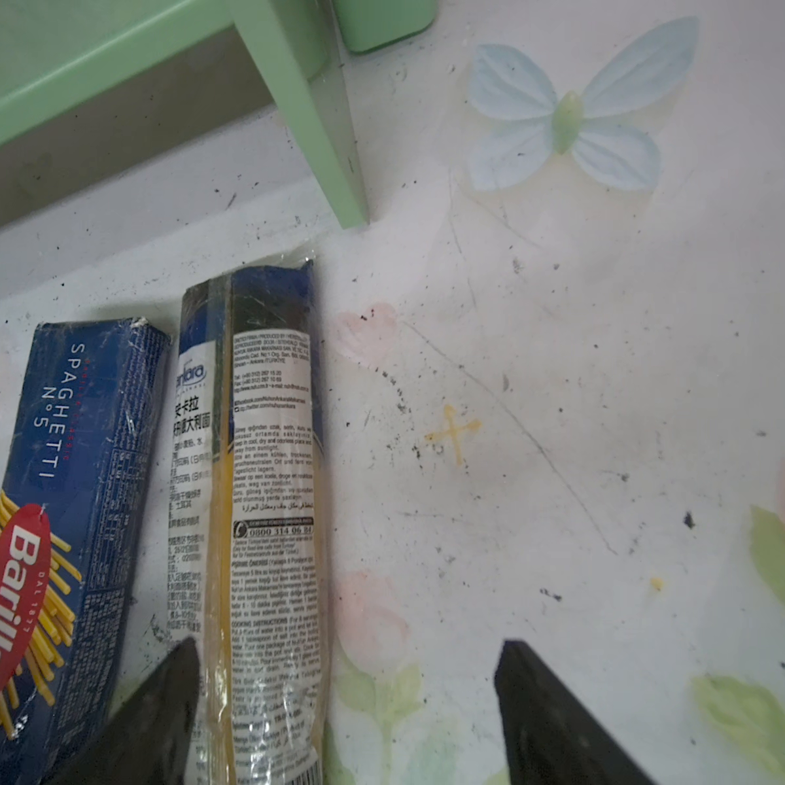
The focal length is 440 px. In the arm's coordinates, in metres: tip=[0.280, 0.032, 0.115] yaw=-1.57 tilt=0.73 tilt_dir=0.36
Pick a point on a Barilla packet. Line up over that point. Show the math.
Barilla packet: at (50, 614)
Where the gripper would land: (426, 586)
Error right in the image ≈ -0.177 m
Error up in the image ≈ -0.017 m
Image right, in the arm's axes = (cos(yaw), sin(yaw)) = (cos(-1.57), sin(-1.57)) = (0.001, -1.000)
Image up, in the arm's axes = (-sin(yaw), cos(yaw)) = (1.000, 0.001)
Move = error right × image right + error up × image up = -0.177 × (0.001, -1.000) + (-0.017) × (1.000, 0.001) = (-0.017, 0.177) m
Goal = tip + move = (0.280, 0.032) + (-0.017, 0.177) = (0.263, 0.209) m
Distance to move = √((-0.017)² + 0.177²) = 0.178 m
Lined up to begin with (within 0.02 m)? 0.178 ≥ 0.02, so no
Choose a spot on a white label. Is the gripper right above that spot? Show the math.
White label: at (277, 661)
Where the gripper would land: (426, 586)
Error right in the image ≈ -0.057 m
Error up in the image ≈ -0.026 m
Image right, in the arm's axes = (cos(yaw), sin(yaw)) = (cos(-1.57), sin(-1.57)) = (0.001, -1.000)
Image up, in the arm's axes = (-sin(yaw), cos(yaw)) = (1.000, 0.001)
Move = error right × image right + error up × image up = -0.057 × (0.001, -1.000) + (-0.026) × (1.000, 0.001) = (-0.026, 0.057) m
Goal = tip + move = (0.280, 0.032) + (-0.026, 0.057) = (0.254, 0.089) m
Distance to move = √((-0.026)² + 0.057²) = 0.063 m
Lined up (within 0.02 m)? 0.063 ≥ 0.02, so no
